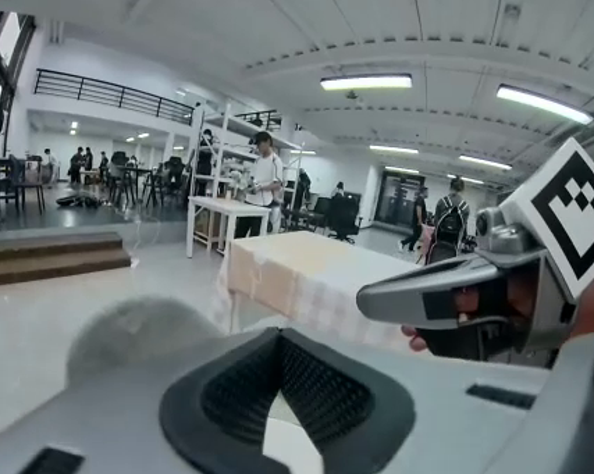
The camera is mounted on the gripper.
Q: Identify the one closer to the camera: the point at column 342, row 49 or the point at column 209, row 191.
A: The point at column 342, row 49.
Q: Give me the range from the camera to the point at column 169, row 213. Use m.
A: ~3.08 metres.
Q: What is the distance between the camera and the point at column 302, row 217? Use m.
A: ~3.73 metres.
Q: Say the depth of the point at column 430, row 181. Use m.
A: ~4.81 metres.
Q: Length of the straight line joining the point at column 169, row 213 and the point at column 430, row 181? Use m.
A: ~5.85 metres.
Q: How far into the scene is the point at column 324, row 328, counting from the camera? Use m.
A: ~0.60 metres.
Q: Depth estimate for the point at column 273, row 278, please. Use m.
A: ~0.69 metres.
